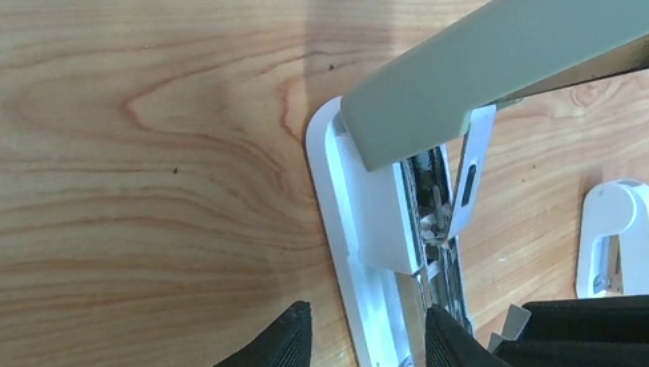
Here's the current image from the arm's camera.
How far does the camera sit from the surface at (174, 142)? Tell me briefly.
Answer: Estimated at 5.1 inches.
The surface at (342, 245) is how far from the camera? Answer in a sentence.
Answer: I'd estimate 6.2 inches.
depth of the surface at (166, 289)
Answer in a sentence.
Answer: I'd estimate 5.1 inches.
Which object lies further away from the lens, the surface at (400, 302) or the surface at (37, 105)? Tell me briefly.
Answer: Looks like the surface at (400, 302).
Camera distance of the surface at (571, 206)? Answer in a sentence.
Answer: It's roughly 10.8 inches from the lens.
